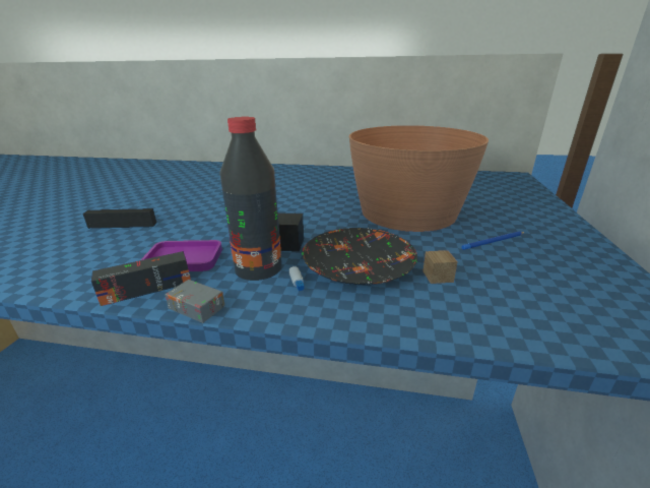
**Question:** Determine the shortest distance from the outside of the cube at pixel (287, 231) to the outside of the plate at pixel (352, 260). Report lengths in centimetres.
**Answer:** 1.3

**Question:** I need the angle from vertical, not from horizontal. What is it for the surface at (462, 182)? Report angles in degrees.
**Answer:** 12

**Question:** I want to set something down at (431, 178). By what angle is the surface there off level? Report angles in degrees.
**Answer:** 80

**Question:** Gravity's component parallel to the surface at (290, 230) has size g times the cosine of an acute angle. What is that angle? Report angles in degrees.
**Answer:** 2

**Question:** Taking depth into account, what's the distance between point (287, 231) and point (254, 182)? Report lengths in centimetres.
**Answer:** 12.3

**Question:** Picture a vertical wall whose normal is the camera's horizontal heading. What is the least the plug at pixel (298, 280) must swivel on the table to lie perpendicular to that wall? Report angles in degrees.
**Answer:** 15

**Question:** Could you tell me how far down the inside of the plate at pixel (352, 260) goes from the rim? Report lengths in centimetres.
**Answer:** 1.4

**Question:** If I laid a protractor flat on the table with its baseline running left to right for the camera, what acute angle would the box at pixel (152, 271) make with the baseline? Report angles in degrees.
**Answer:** 27

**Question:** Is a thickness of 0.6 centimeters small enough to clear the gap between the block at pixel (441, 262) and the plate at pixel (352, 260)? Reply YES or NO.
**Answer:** YES

